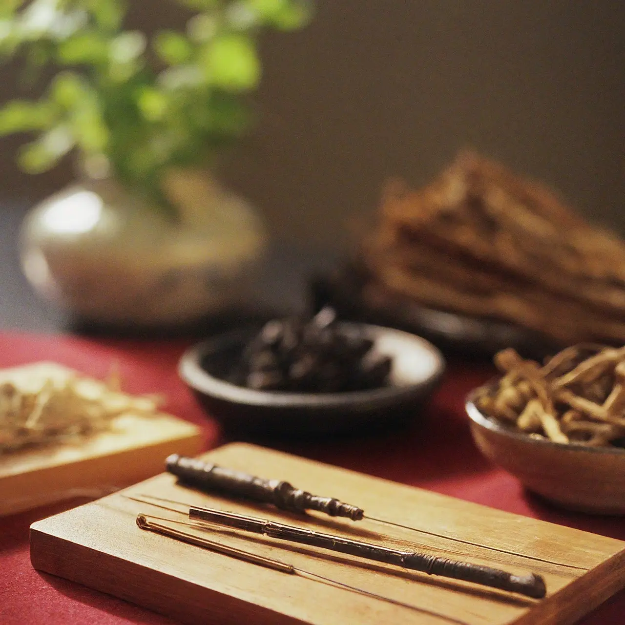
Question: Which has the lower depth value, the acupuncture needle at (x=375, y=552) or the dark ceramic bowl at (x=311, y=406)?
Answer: The acupuncture needle

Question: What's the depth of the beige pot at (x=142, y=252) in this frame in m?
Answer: Approx. 0.68 metres

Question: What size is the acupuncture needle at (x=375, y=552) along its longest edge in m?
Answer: Approx. 0.13 metres

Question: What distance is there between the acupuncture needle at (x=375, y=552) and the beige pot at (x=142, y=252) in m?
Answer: Approx. 0.32 metres

